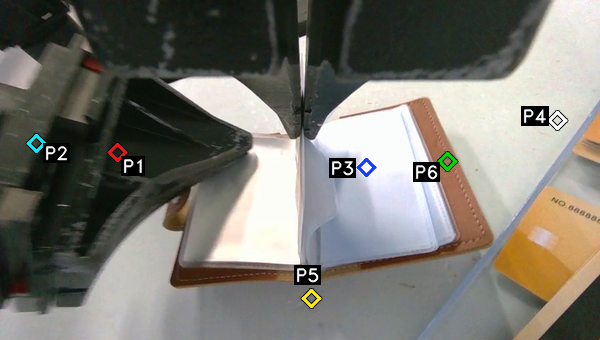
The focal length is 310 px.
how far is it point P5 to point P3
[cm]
8.0
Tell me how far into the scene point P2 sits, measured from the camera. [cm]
9.6
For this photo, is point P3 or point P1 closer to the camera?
point P1
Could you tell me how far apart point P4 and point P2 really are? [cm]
25.1
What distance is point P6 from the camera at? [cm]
17.0
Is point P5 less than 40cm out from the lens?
Yes.
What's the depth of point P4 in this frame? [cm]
17.8
